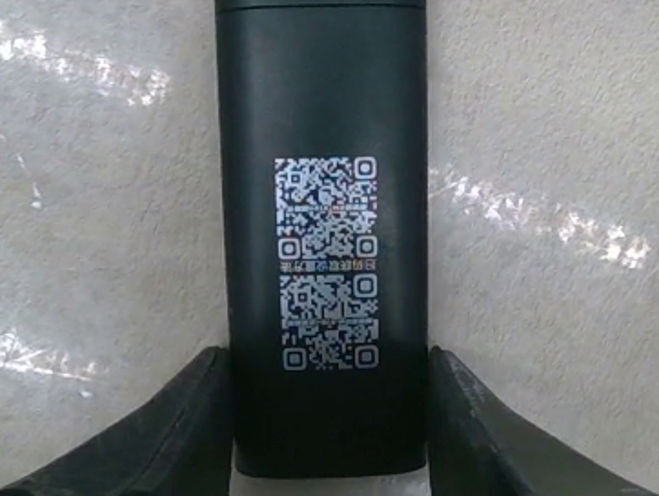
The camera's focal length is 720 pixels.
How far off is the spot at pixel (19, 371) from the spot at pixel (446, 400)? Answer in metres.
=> 0.090 m
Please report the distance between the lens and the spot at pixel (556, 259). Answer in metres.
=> 0.151 m
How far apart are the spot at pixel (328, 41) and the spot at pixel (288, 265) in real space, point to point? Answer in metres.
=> 0.042 m
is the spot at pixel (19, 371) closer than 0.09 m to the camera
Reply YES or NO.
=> NO
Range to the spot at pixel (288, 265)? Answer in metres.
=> 0.135 m
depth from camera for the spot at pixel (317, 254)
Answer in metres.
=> 0.135 m
